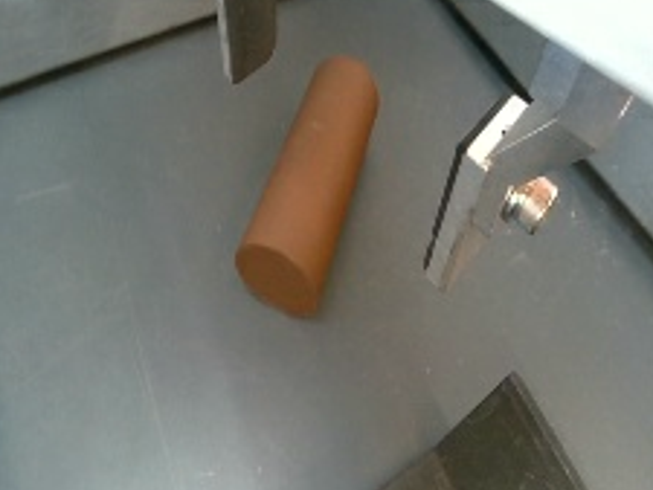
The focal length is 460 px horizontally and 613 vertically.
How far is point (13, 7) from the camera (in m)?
0.272
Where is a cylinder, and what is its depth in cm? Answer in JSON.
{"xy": [285, 250], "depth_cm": 18.9}
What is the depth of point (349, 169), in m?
0.222
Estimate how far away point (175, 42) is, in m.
0.309
